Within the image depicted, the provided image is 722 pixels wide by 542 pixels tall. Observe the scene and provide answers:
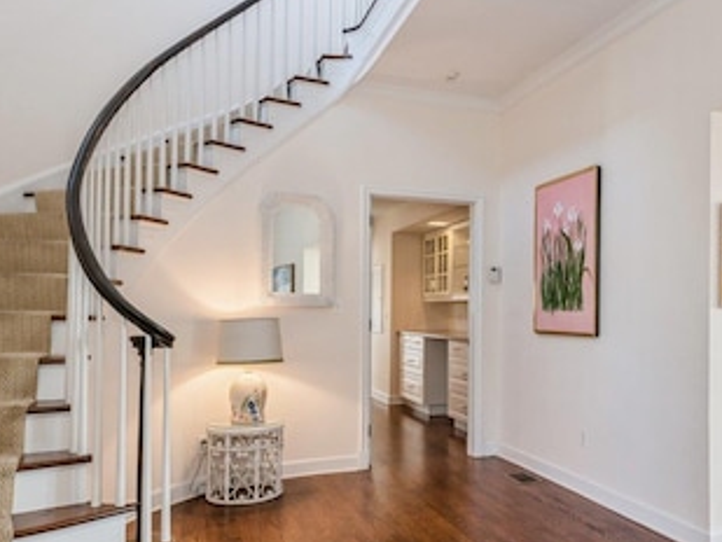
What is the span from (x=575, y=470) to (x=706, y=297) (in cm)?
169

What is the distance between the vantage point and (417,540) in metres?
3.35

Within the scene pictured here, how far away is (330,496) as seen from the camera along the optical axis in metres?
4.29

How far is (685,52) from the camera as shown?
10.8ft

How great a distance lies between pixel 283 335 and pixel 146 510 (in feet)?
6.97

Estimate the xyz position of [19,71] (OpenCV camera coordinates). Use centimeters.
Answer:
(-221, -131, 502)

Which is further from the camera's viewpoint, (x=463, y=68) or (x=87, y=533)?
(x=463, y=68)

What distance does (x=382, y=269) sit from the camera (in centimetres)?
842

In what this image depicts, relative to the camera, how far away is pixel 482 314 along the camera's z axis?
17.4 ft

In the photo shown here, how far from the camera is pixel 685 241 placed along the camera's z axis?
3228 millimetres

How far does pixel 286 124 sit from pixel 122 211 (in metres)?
1.29

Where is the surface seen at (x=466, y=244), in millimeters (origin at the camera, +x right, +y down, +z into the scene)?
(1163, -275, 6850)

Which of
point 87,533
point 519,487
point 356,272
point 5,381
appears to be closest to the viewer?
point 87,533

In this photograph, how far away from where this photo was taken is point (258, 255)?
4875 millimetres

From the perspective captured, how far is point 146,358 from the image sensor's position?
9.73 ft

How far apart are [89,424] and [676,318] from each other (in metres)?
2.97

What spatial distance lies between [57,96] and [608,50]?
3829 millimetres

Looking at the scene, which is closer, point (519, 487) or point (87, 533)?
point (87, 533)

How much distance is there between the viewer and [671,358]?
3.28 metres

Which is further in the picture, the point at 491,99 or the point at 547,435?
the point at 491,99

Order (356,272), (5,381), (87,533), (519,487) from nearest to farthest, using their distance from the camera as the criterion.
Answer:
(87,533) < (5,381) < (519,487) < (356,272)

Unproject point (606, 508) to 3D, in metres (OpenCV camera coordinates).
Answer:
(1.54, 1.49, 3.72)

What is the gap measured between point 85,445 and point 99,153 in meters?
1.84
